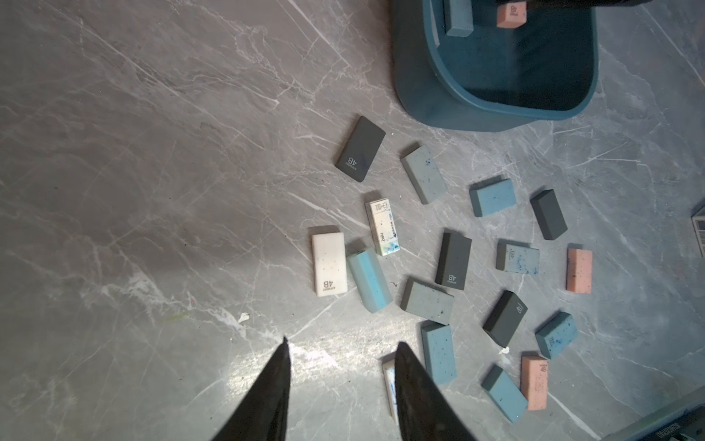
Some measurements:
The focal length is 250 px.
Input: Would you need to slide right to line up with the white eraser located at [329, 244]? (Y/N)
Output: N
Input: How much more must the gripper move forward for its fingers to be level with the light-blue eraser located at [493, 198]?
Output: 15.5 centimetres more.
Input: How far must you still advance to be level with the white eraser located at [329, 244]?
Output: Still 9.8 centimetres.
Input: Is the light-blue eraser located at [493, 198] rightward of where the gripper currently is? (Y/N)
Output: Y
